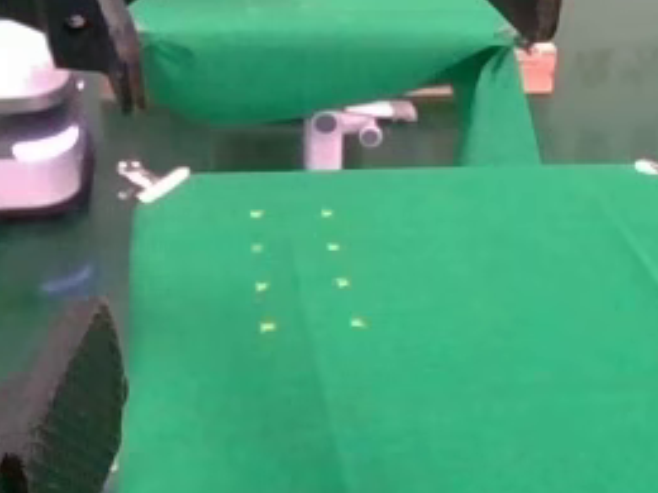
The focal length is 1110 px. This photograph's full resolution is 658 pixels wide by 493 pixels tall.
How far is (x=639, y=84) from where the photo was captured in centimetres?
263.1

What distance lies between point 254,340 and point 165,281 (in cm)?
12.2

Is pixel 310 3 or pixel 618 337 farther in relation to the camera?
pixel 310 3

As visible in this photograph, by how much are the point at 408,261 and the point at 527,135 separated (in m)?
0.547

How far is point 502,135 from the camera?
1495 mm

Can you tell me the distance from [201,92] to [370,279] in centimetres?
62.3

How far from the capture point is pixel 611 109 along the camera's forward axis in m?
2.537

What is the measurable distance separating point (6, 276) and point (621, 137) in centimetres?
133.6

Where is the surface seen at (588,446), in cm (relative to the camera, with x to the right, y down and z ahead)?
(19.1, 14.7, 79.7)

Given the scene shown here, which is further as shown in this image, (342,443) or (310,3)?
(310,3)

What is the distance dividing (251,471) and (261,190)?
403mm

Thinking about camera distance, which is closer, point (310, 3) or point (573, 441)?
point (573, 441)

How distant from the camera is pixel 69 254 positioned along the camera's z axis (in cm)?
198.7

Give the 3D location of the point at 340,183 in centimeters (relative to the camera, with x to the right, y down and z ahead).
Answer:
(1.3, -6.4, 113.5)

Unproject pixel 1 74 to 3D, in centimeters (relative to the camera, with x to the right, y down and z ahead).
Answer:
(-59.4, -31.3, 205.8)

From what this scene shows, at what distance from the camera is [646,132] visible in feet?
8.015

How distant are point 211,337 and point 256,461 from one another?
0.156 metres

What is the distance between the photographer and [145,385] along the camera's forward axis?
34.24 inches

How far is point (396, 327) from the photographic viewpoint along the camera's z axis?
36.49 inches

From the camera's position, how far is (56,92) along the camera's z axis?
80.99 inches

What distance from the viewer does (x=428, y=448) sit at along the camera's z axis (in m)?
0.802
